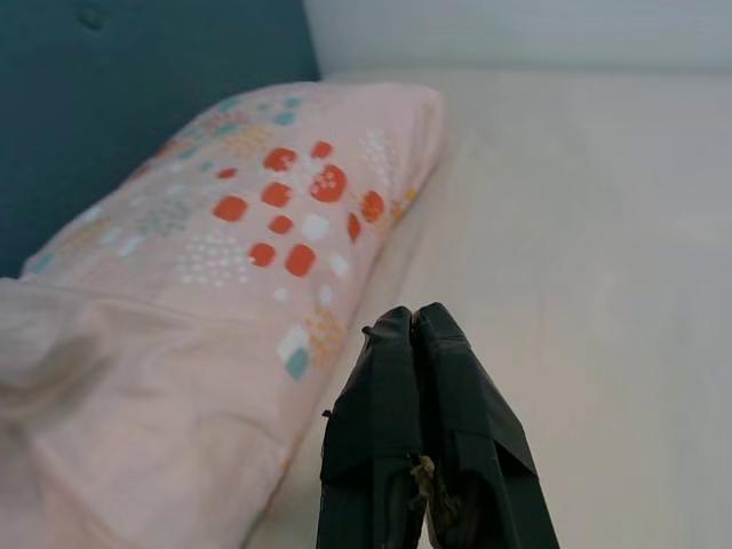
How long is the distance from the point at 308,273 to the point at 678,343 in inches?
12.64

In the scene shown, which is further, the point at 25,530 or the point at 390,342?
the point at 25,530

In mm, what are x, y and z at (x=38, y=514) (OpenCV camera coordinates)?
(-191, 142, 268)

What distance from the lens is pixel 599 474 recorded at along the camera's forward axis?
0.332m

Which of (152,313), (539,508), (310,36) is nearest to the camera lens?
(539,508)

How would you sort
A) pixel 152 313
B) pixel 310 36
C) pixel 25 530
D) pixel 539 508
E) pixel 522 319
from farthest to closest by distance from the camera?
pixel 310 36 > pixel 522 319 > pixel 152 313 > pixel 25 530 > pixel 539 508

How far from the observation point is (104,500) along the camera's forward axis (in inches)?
10.63

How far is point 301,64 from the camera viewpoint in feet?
2.915

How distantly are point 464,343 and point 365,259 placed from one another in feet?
1.230

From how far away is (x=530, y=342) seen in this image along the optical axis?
0.419 metres

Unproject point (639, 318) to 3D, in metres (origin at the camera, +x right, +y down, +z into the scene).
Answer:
(0.246, 0.045, 0.416)

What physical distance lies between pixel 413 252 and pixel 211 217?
0.227 m

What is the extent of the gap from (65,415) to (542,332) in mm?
378

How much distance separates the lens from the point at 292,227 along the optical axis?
411 mm

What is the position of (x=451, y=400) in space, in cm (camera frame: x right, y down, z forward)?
(1.3, 2.0, 7.1)

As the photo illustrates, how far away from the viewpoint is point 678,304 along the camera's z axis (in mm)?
419

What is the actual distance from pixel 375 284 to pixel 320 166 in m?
0.136

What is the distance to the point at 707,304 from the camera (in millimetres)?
414

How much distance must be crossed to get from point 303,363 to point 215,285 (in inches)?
3.60

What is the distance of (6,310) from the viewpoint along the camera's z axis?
0.368m

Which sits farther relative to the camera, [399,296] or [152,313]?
[399,296]

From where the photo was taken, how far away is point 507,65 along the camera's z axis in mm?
833

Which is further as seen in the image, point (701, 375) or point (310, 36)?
point (310, 36)
